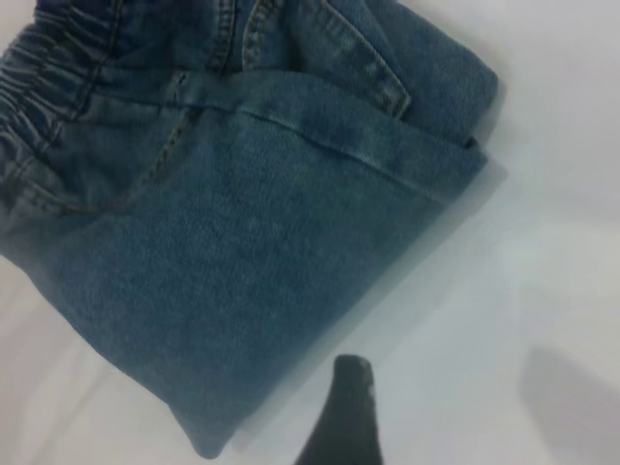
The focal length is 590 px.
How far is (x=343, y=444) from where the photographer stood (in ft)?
0.293

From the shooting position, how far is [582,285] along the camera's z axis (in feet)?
0.737

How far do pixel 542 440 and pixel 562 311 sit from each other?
0.162 feet

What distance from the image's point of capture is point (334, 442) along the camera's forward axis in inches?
3.55

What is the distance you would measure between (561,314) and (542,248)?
0.087 feet

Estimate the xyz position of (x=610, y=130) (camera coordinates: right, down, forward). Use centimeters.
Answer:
(11.7, -4.1, 22.8)

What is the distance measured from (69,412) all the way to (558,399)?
297 mm

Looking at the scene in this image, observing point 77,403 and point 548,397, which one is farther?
point 77,403

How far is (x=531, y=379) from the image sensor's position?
0.754ft

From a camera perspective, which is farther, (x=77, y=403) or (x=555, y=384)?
(x=77, y=403)

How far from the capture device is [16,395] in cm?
41.3

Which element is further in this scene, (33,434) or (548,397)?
(33,434)

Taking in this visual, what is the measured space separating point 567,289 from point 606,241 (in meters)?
0.023

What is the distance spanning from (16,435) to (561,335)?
1.174ft

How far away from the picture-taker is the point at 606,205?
8.84 inches

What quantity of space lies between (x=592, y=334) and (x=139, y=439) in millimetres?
253

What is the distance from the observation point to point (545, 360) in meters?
0.228

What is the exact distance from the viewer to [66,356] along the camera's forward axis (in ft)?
1.287

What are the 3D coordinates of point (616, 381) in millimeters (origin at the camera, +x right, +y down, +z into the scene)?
(112, 52, 214)

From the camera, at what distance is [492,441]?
23.5cm

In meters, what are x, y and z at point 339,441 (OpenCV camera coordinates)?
(0.005, 0.031, 0.090)
